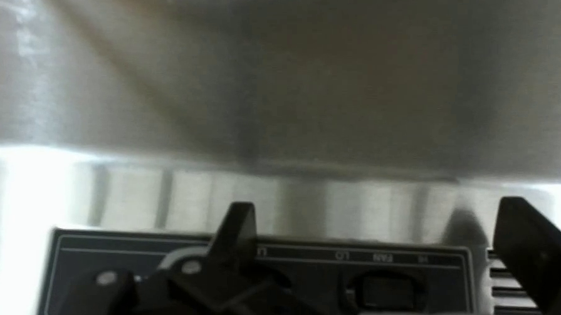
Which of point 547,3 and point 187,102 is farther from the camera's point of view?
point 187,102

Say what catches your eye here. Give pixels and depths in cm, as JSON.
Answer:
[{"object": "fan switch", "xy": [387, 291], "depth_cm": 15.5}, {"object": "black control panel", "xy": [312, 257], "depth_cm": 15.9}]

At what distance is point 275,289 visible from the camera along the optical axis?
9.5 centimetres

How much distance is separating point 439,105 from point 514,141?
0.115 feet

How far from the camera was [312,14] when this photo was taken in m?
0.12

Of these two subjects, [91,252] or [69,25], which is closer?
[69,25]

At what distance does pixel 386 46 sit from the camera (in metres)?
0.12

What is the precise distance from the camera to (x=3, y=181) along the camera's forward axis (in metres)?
0.16

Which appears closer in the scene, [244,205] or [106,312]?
[106,312]

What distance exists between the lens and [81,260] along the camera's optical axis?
153 mm

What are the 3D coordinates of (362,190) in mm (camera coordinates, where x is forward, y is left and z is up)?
(168, -30, -12)

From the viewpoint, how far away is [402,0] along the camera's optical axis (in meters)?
0.11

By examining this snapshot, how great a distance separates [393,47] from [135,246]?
0.10m

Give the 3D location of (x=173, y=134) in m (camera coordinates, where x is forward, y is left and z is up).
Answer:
(0.156, 0.036, 0.008)

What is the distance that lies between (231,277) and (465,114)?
3.57 inches

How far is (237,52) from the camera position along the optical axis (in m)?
0.13

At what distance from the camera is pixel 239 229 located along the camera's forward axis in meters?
0.13

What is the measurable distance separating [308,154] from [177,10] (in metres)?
0.07
